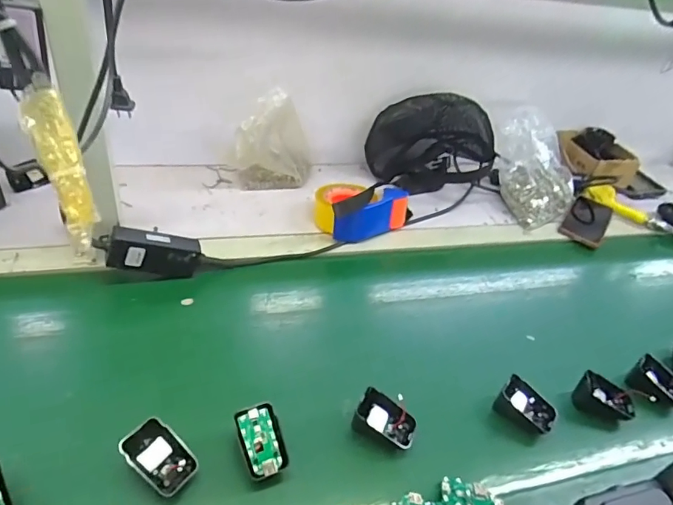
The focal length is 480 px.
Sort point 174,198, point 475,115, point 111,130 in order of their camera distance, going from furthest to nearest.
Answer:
point 111,130 > point 475,115 > point 174,198

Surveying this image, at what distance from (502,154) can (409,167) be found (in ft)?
0.629

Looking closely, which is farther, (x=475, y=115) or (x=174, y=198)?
(x=475, y=115)

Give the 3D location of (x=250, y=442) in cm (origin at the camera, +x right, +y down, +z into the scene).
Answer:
(-8.7, 19.2, 48.3)

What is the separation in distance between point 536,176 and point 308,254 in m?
0.490

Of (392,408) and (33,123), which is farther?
(392,408)

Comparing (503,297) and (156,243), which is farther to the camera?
(503,297)

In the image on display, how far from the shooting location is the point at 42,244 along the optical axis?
690mm

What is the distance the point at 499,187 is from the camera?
3.230 feet

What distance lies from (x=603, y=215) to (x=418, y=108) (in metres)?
0.476

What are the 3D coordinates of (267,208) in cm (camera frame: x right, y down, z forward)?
(-12.0, -7.6, 82.8)

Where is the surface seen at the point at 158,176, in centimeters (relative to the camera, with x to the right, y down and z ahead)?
(-33.3, -14.3, 89.4)

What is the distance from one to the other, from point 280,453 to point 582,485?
33.0 cm

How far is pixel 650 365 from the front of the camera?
2.150 feet

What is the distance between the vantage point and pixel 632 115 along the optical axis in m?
1.301

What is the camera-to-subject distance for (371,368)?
0.889 metres

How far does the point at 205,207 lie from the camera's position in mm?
826

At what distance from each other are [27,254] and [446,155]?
776 millimetres

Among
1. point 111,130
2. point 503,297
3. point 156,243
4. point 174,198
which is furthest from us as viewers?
point 111,130

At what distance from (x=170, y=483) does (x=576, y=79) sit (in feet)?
4.700

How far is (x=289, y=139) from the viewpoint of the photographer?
874 mm

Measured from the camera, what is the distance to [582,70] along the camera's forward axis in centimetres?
134.6

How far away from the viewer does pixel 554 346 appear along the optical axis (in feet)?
3.067
